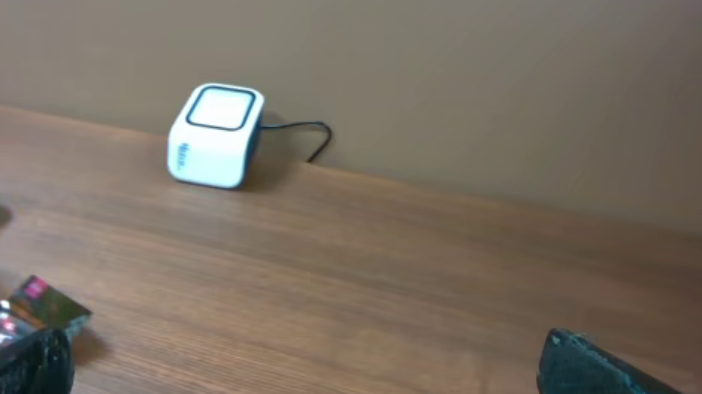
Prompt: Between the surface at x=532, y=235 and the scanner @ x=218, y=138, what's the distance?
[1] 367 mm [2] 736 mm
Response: 1

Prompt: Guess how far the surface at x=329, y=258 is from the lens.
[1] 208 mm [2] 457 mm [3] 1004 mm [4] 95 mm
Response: 2

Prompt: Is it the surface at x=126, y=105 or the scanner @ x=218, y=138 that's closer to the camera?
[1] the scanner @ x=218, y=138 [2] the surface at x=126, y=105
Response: 1

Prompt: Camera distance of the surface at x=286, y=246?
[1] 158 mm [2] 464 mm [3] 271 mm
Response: 2

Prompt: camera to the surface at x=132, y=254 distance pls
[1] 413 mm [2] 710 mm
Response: 1

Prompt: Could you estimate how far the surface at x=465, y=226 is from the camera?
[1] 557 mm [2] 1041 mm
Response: 1

